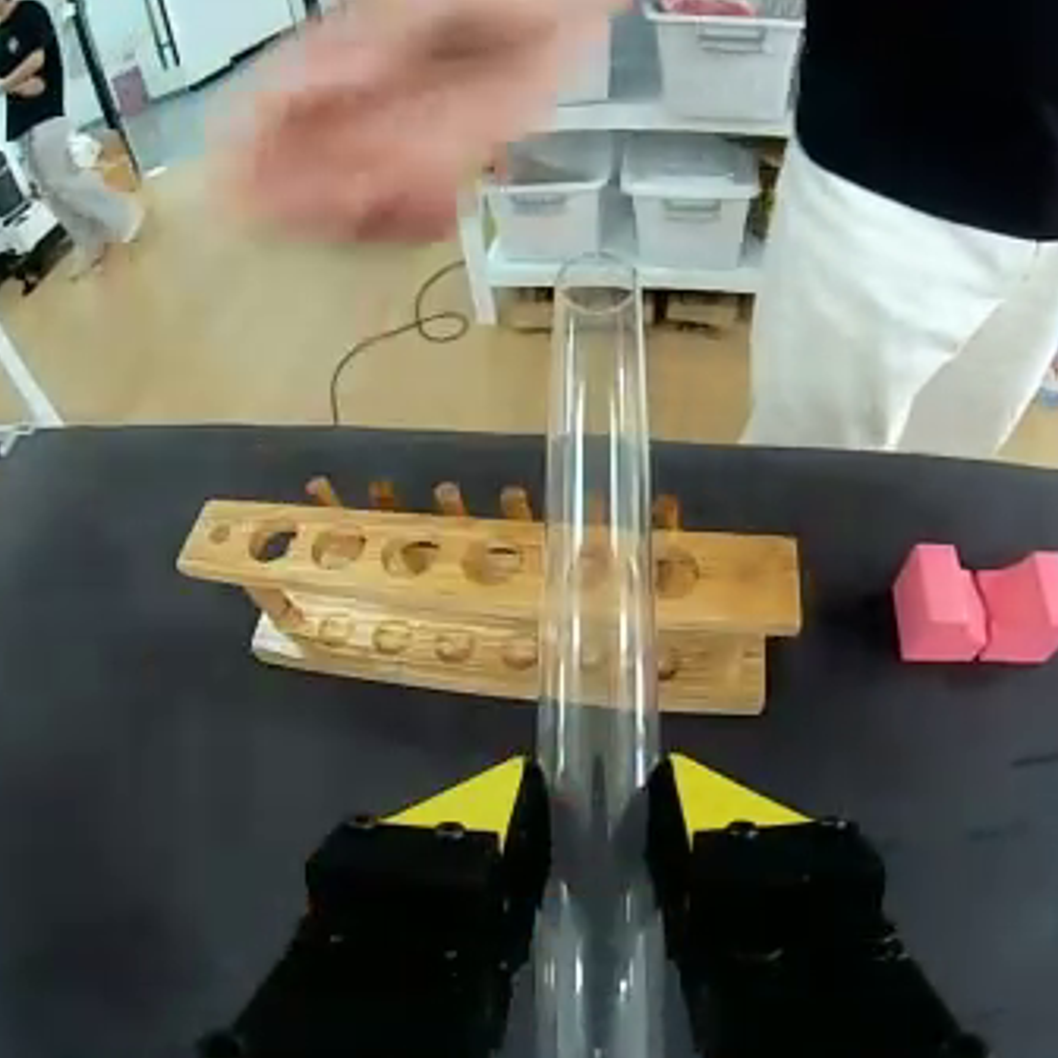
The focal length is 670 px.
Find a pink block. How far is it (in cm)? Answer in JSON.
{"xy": [943, 621], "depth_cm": 26.2}
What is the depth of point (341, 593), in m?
0.223
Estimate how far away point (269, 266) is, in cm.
197.3
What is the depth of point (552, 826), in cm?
10.3
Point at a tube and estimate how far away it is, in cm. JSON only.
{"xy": [599, 955], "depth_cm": 9.3}
